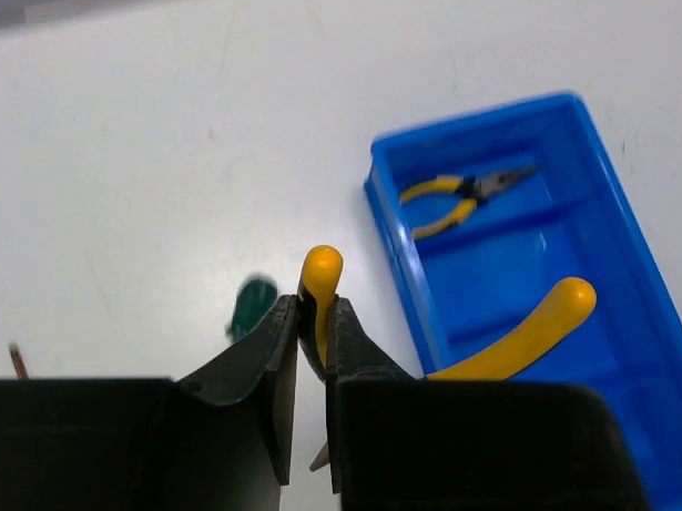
**How far are pixel (176,24) and pixel (125,84) from each other?
a: 0.045 m
b: 0.022 m
c: 0.178 m
d: 0.089 m**
d

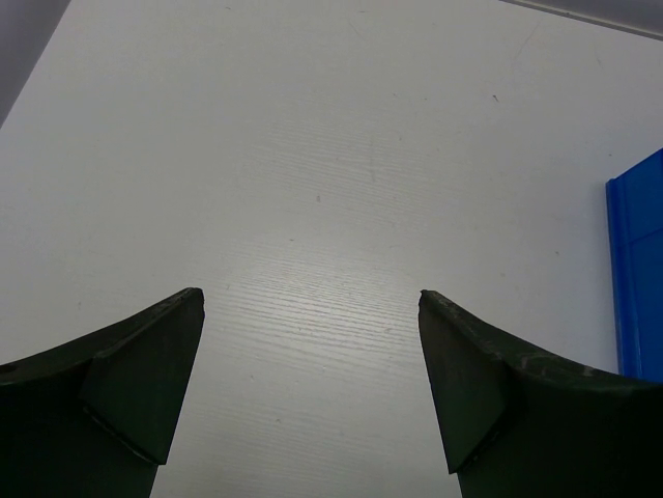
**How far are pixel (32,173) and pixel (532,409) from each other?
a: 0.160 m
b: 0.772 m
c: 0.271 m
d: 0.457 m**
d

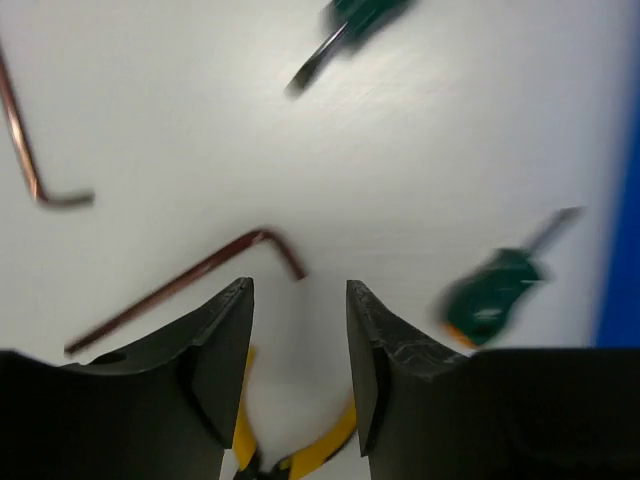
**How far are pixel (372,400) and pixel (334,375) from each other?
a: 0.178 m
b: 0.268 m
c: 0.118 m
d: 0.078 m**
a

